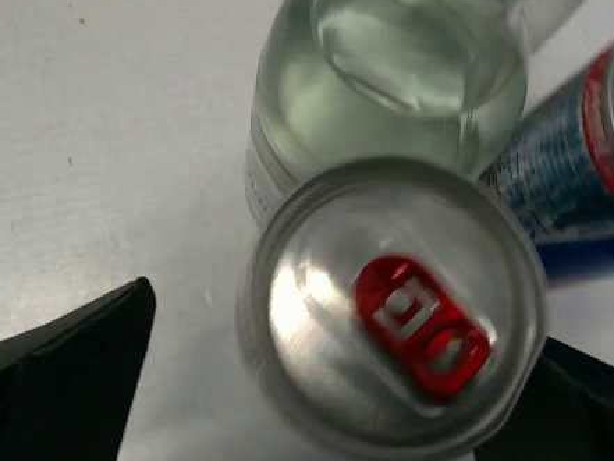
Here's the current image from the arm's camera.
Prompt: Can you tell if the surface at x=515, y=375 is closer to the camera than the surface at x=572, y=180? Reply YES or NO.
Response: YES

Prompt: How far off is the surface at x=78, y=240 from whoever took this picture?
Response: 21.2 cm

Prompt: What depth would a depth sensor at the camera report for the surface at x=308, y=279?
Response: 9.0 cm

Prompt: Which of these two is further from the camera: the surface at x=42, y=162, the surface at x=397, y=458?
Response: The surface at x=42, y=162

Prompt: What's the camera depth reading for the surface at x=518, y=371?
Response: 8.9 cm

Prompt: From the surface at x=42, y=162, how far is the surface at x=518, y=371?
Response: 19.6 cm

